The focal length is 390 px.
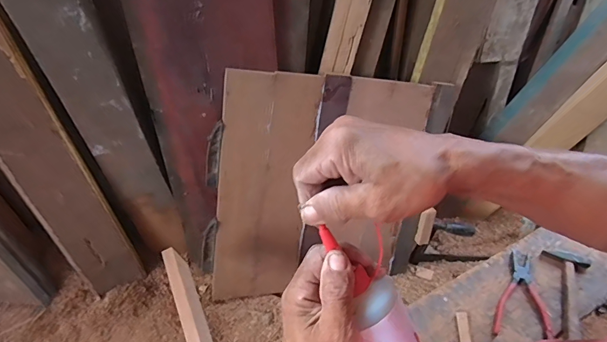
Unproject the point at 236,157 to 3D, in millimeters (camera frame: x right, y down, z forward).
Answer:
(-153, -30, 913)

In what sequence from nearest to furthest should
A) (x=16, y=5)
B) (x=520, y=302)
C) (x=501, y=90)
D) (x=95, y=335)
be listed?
(x=16, y=5)
(x=520, y=302)
(x=95, y=335)
(x=501, y=90)

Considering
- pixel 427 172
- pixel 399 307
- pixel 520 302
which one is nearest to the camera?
pixel 427 172

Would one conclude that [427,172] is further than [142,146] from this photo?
No

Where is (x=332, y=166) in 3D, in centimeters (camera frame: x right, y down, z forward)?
(2.1, -0.3, 28.2)

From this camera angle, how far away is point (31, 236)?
0.98m

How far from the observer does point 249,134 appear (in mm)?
899

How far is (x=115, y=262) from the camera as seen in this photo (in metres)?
1.06

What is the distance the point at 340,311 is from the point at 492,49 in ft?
3.35

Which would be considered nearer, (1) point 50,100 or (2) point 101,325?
(1) point 50,100

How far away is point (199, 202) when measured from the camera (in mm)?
1026

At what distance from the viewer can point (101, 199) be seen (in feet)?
3.22

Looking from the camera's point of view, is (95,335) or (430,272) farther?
(430,272)

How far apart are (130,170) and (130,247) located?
0.25 meters

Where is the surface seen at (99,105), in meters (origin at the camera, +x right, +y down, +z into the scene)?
(-0.422, -0.136, 0.844)

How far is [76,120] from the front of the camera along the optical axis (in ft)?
2.82

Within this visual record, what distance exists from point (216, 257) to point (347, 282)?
78.0 centimetres

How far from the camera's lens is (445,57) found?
3.188 ft

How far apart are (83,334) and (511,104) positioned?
53.18 inches

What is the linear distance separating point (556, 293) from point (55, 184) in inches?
42.68

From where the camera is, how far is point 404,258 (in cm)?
117.9

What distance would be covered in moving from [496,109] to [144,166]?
1.03m

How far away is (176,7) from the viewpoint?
76.4 centimetres
